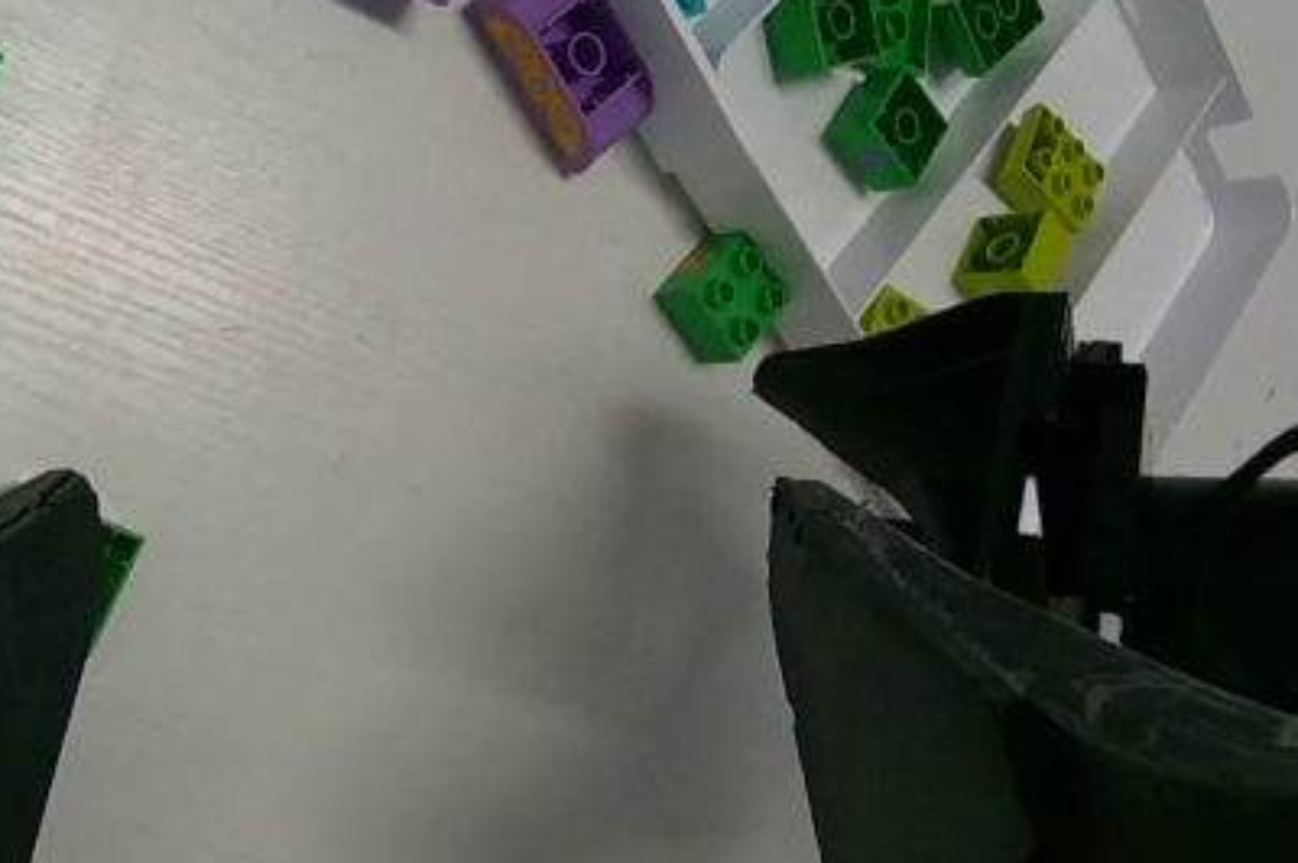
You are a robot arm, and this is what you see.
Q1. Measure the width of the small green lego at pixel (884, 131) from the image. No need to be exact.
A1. That'd be about 40 millimetres.

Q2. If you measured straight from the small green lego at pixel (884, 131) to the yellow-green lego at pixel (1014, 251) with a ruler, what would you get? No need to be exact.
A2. 80 millimetres or so.

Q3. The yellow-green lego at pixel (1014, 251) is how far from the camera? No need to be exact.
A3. Looks like 491 millimetres.

